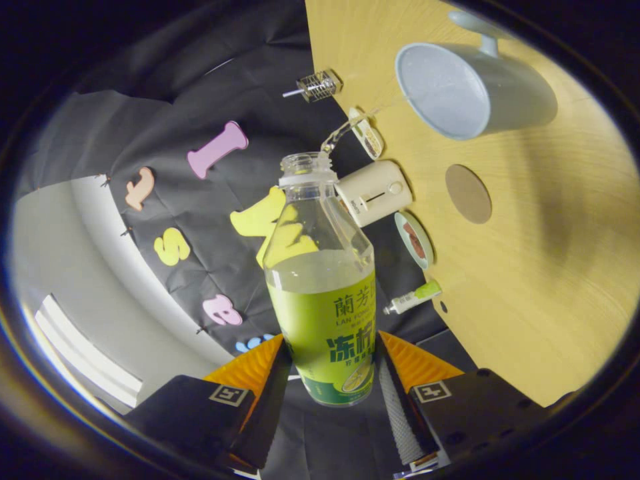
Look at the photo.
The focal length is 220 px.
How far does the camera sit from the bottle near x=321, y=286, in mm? 93
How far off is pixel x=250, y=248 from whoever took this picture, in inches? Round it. 35
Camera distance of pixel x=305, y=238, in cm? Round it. 10
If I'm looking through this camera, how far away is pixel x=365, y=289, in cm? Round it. 10
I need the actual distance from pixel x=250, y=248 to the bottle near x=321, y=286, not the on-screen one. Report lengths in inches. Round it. 33
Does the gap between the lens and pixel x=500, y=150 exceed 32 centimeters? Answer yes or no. No
